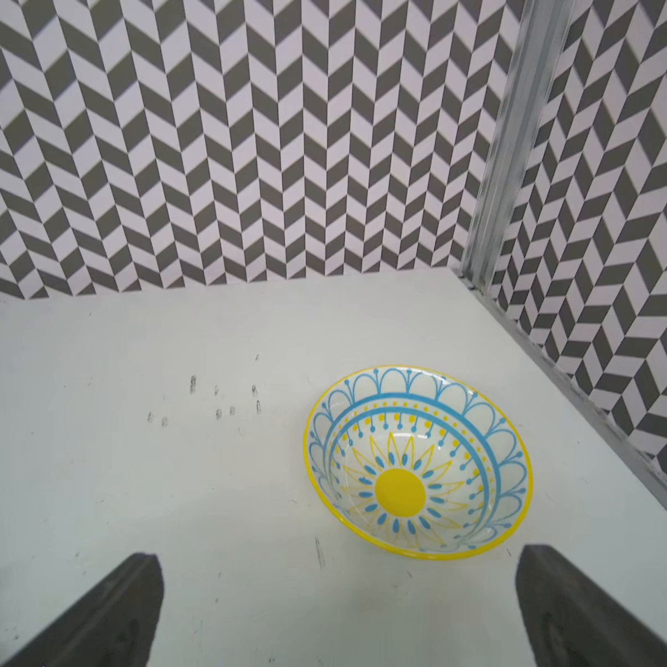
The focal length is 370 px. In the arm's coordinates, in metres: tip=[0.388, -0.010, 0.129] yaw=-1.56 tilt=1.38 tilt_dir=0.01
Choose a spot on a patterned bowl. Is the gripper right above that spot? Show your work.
Patterned bowl: pixel (419, 462)
Spot straight below the gripper: below the picture
Gap right in the picture ~ 0.078 m
Gap up in the picture ~ 0.114 m
Picture right, in the arm's axes = (cos(yaw), sin(yaw)) = (cos(-1.56), sin(-1.56)) = (0.011, -1.000)
Picture up, in the arm's axes = (-sin(yaw), cos(yaw)) = (1.000, 0.011)
Move = gap right * picture right + gap up * picture up = 0.078 * (0.011, -1.000) + 0.114 * (1.000, 0.011) = (0.115, -0.077) m
New position = tip + move = (0.388, -0.010) + (0.115, -0.077) = (0.503, -0.087) m
Distance to move = sqrt(0.115**2 + (-0.077)**2) = 0.138 m
Lined up (within 0.02 m)? 0.138 >= 0.02, so no
